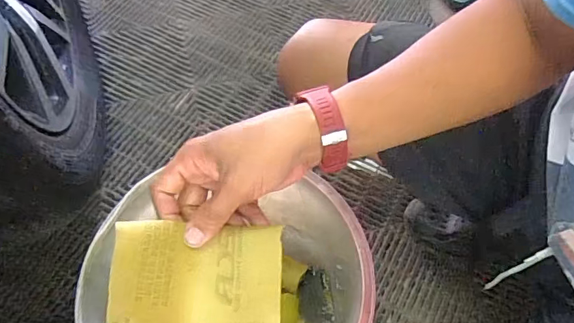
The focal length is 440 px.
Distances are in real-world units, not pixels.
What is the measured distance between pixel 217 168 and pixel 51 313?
543mm

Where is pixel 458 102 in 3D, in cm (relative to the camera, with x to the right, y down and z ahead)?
(14.8, -5.1, 37.3)

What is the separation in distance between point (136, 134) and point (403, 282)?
1.914ft

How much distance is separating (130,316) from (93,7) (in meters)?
0.940

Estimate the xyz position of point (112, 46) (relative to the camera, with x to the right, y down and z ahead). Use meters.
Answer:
(-0.387, -0.258, 0.991)

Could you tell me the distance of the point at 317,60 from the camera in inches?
20.65

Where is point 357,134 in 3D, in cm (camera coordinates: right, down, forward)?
(5.9, -2.3, 36.3)

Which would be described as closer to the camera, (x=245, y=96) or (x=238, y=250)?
(x=238, y=250)

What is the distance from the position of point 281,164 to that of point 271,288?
0.100 m

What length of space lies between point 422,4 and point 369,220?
1.992 ft

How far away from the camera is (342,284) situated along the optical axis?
0.643m

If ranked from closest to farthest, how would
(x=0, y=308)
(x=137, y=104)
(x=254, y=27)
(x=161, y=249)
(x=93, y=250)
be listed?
1. (x=161, y=249)
2. (x=93, y=250)
3. (x=0, y=308)
4. (x=137, y=104)
5. (x=254, y=27)

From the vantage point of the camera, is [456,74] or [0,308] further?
[0,308]

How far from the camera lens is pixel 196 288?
360 mm

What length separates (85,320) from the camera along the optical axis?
0.421 metres

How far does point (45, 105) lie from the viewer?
644 mm

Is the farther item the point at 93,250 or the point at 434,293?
the point at 434,293

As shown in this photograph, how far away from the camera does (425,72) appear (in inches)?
14.23

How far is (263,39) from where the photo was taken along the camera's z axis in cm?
101.6

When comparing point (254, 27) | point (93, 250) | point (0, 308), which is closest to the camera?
point (93, 250)

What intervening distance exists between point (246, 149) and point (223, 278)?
10.8cm

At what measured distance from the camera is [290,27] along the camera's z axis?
1.047 metres

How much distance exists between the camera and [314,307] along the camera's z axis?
0.628m
